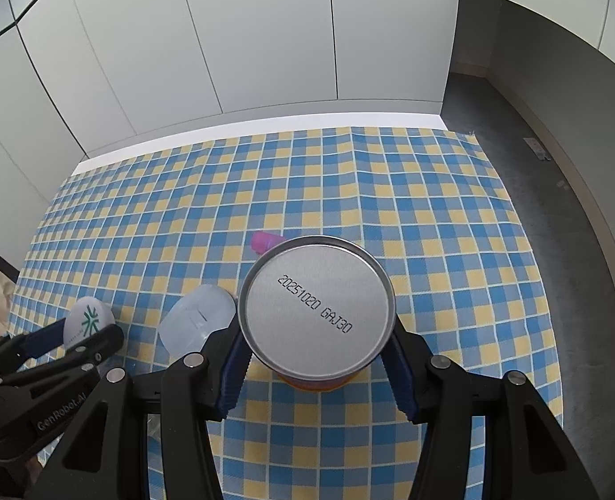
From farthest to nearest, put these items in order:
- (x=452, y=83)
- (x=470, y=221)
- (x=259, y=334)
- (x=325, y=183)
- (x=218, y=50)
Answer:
(x=452, y=83) → (x=218, y=50) → (x=325, y=183) → (x=470, y=221) → (x=259, y=334)

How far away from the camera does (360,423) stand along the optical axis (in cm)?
12.6

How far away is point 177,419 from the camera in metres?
0.05

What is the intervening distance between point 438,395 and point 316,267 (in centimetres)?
6.1

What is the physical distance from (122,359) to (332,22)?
0.99 m

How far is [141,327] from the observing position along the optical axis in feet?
0.55

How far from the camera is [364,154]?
0.23 meters

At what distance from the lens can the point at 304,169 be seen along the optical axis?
224 millimetres

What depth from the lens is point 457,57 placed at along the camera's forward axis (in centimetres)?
115.0

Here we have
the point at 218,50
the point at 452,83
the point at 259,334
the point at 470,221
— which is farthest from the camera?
the point at 452,83

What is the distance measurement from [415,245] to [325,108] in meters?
0.98

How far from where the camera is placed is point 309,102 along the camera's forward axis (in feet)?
3.15

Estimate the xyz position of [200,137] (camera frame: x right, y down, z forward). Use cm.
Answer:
(-12.0, -12.3, 27.1)

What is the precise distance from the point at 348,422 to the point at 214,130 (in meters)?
0.30

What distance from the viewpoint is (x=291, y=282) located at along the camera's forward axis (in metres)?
0.10

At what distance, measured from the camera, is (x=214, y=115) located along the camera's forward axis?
1.00m

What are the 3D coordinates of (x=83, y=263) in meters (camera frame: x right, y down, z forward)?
(-0.222, 0.016, 0.203)

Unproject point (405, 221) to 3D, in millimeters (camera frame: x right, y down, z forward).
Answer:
(70, -20, 187)

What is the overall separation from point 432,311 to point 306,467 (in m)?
0.12

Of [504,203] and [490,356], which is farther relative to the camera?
[504,203]

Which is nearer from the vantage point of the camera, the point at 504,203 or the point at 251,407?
the point at 251,407

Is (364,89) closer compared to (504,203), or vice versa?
(504,203)

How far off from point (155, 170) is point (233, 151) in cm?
9.3
